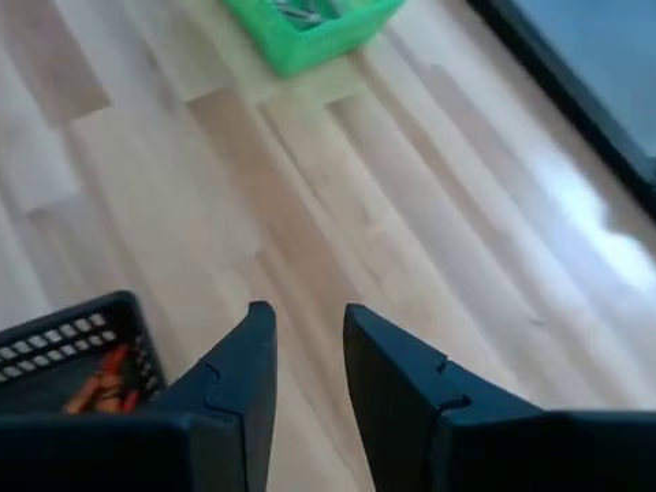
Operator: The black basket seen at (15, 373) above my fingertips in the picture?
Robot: no
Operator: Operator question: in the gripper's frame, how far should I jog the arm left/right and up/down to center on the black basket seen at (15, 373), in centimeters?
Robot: 14.1 cm to the left; 8.2 cm down
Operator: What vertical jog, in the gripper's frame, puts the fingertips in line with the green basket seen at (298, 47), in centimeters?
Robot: 7.6 cm up
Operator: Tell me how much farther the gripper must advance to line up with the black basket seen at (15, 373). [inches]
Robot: roughly 3.5 in
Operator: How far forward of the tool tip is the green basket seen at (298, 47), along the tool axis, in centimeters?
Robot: roughly 22.0 cm
